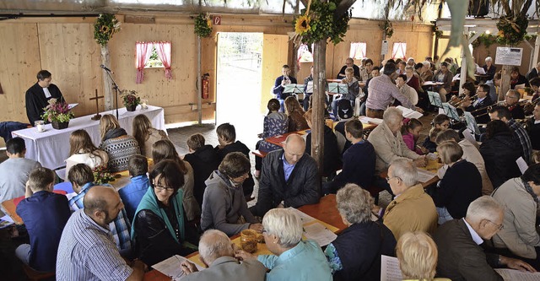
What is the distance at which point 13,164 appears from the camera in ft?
16.8

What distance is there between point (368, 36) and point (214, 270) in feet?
51.4

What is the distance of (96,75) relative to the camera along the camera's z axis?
10422mm

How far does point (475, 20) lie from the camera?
11.3 m

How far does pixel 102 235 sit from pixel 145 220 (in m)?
0.57

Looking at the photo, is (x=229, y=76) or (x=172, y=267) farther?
(x=229, y=76)

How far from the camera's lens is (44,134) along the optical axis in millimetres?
7777

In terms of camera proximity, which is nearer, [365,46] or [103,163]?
[103,163]

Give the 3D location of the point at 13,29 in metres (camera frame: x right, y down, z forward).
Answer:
(-5.01, -2.16, 9.06)

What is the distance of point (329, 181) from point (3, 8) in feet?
23.3

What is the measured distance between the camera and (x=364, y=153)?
18.0 ft

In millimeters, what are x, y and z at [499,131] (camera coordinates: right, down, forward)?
(3023, -122, 6090)

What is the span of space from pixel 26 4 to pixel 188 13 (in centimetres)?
369

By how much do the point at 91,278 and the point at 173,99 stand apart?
9.16 meters

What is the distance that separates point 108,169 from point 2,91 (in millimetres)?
4998

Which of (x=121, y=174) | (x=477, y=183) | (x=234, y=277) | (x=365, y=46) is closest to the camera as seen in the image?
(x=234, y=277)

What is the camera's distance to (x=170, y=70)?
11.8 metres

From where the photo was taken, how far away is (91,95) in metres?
10.5

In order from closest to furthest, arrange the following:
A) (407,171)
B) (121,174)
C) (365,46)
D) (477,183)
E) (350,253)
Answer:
(350,253) → (407,171) → (477,183) → (121,174) → (365,46)

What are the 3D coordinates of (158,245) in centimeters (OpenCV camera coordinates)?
(-91, 86, 377)

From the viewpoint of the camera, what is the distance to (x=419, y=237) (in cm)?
289

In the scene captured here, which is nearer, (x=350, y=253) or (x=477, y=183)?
(x=350, y=253)

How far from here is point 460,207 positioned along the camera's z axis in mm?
4855
